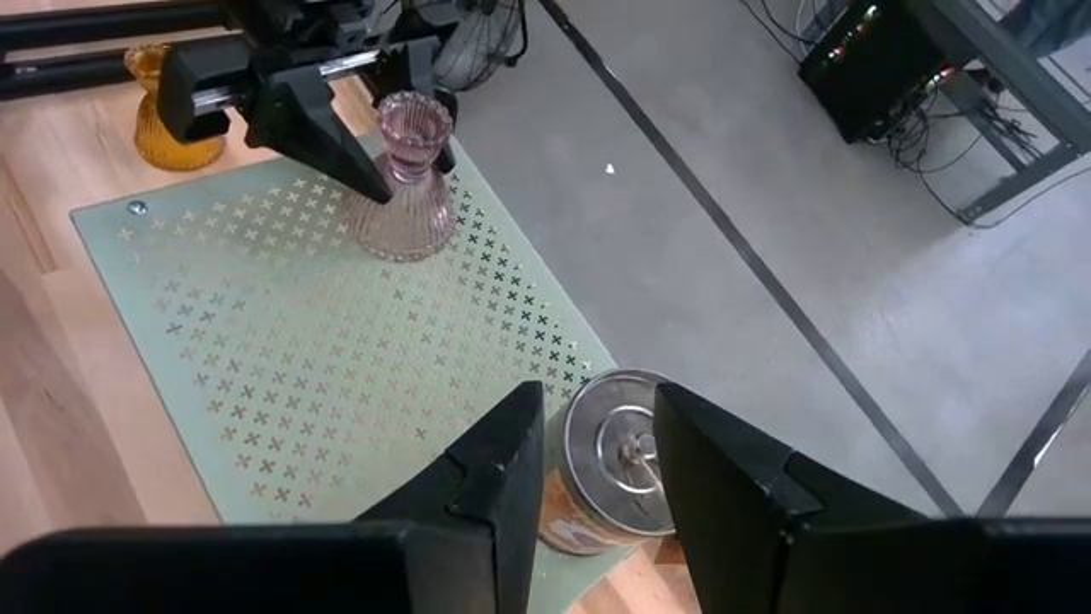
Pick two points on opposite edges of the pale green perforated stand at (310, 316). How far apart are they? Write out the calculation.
Real size ≈ 22.5 cm
Edge pixels: (159, 392), (509, 217)
Size in pixels = √((509 − 159)² + (392 − 217)²) = 391 px
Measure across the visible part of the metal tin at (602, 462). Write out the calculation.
Real size ≈ 7.9 cm
Edge pixels: (598, 375), (607, 549)
Size in pixels = √((607 − 598)² + (549 − 375)²) = 174 px
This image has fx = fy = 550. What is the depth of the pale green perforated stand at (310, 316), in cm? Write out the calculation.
Depth = focal length × real size / size in pixels = 550 × 22.5 / 391 = 31.6 cm
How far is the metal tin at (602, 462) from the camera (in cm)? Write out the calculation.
Depth = focal length × real size / size in pixels = 550 × 7.9 / 174 = 25.0 cm
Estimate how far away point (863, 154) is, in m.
2.456
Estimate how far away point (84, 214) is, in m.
0.295
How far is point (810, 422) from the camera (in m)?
1.677
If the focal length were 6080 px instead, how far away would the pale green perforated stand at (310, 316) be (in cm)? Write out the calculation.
Depth = focal length × real size / size in pixels = 6080 × 22.5 / 391 = 349.9 cm
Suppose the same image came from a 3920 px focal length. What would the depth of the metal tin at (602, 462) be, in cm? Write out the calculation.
Depth = focal length × real size / size in pixels = 3920 × 7.9 / 174 = 178.0 cm
